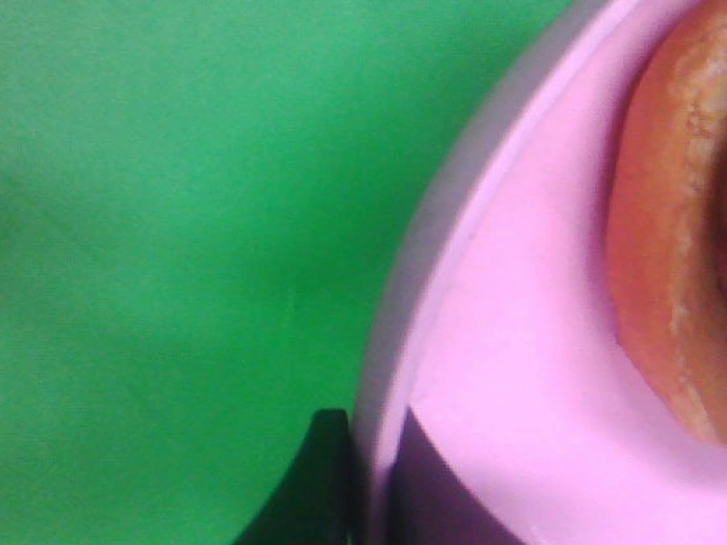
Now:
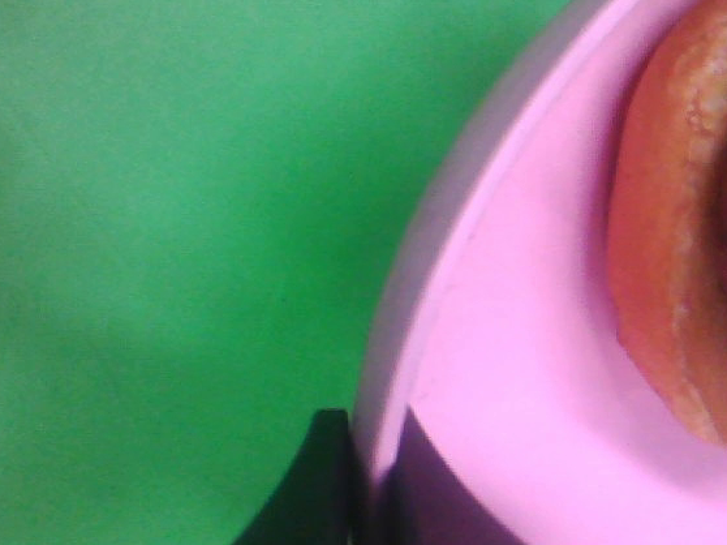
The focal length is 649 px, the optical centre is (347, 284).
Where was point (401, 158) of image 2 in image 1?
[377, 153]
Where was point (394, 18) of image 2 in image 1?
[345, 17]
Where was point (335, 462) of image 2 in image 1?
on the gripper
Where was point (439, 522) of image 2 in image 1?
on the gripper
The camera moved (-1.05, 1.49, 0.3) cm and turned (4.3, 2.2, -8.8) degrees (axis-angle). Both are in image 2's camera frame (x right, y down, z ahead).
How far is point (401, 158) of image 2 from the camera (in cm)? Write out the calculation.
Match in image 1: (377, 153)
Lens distortion: small
Without the rotation = (377, 153) rotated by (-4.3, -2.2, 8.8) degrees = (368, 207)
Disparity in y = 207 - 158 = 49 px
Pixels from centre = 207 - 284 = -77 px
Depth = (focal length * move down - pixels from centre * move ahead) / disparity = (649 * 1.49 - (-77) * 0.3) / 49 = (967.01 - (-23.1)) / 49 = 990.11 / 49 = 20.2 cm
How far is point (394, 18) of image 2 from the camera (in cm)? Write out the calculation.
Match in image 1: (345, 17)
Lens distortion: small
Without the rotation = (345, 17) rotated by (-4.3, -2.2, 8.8) degrees = (357, 73)
Disparity in y = 73 - 18 = 55 px
Pixels from centre = 73 - 284 = -211 px
Depth = (focal length * move down - pixels from centre * move ahead) / disparity = (649 * 1.49 - (-211) * 0.3) / 55 = (967.01 - (-63.3)) / 55 = 1030.31 / 55 = 18.7 cm
